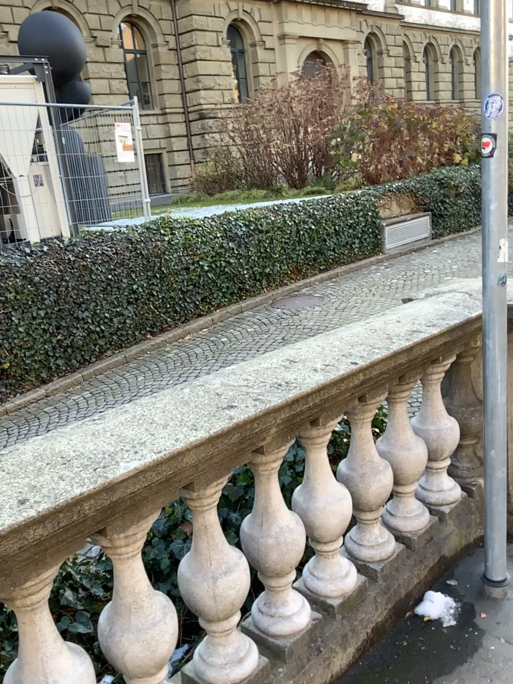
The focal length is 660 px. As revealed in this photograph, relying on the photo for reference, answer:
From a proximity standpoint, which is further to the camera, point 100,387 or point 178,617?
point 178,617

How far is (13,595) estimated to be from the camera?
1302mm

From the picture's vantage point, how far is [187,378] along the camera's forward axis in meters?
1.80

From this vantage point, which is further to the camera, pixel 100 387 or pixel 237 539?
pixel 237 539

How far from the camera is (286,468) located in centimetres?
261

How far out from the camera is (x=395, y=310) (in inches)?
97.8

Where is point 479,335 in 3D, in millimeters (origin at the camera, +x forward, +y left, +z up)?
(2336, -786, 24)

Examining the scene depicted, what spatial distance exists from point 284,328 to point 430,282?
1.06m

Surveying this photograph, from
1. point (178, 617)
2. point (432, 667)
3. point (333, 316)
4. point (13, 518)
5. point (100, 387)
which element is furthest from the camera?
point (333, 316)

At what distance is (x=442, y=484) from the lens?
8.62 ft

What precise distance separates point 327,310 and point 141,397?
1.11m

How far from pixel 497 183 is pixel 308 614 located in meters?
1.45

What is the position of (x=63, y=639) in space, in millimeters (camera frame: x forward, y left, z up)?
(2155, 640, -987)

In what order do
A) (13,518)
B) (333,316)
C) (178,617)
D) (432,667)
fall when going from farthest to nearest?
(333,316) → (432,667) → (178,617) → (13,518)

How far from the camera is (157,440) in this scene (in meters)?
1.41

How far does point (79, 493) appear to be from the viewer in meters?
1.23

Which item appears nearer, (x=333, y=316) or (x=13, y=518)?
(x=13, y=518)

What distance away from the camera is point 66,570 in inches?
97.9

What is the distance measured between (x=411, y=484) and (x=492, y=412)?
456 mm

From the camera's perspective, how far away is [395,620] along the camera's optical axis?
2.37 meters

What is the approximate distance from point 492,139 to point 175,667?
1.80 m

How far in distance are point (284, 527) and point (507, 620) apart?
102cm

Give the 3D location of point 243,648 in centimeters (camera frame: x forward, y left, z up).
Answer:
(185, 4, -87)
